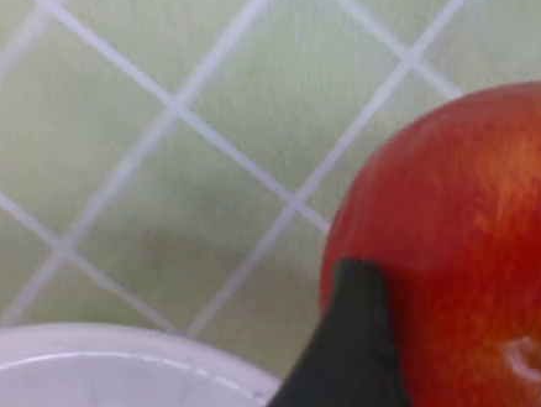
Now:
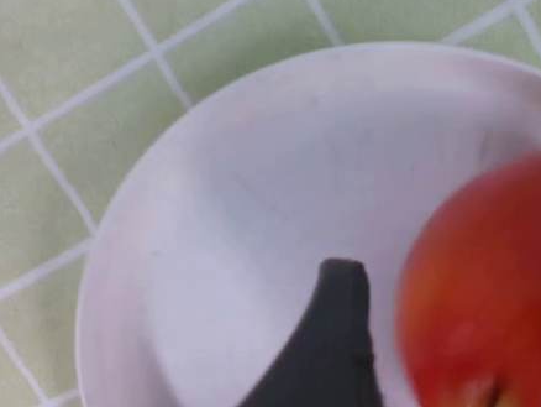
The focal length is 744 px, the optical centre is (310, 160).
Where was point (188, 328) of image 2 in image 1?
out of view
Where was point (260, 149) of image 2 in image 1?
out of view
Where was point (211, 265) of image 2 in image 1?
out of view
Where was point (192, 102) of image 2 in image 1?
out of view
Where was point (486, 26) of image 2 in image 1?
[45, 278]
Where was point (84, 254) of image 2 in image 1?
out of view
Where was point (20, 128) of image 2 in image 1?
out of view
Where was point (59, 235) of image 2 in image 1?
out of view
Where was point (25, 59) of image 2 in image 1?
out of view
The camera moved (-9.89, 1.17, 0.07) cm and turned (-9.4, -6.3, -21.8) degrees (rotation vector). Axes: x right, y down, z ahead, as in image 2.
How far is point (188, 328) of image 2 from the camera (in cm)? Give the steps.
In image 1: out of view, so can't triangulate
Depth by eye ≈ 23.7 cm
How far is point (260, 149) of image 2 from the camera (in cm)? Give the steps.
In image 1: out of view, so can't triangulate
Depth by eye ≈ 22.0 cm
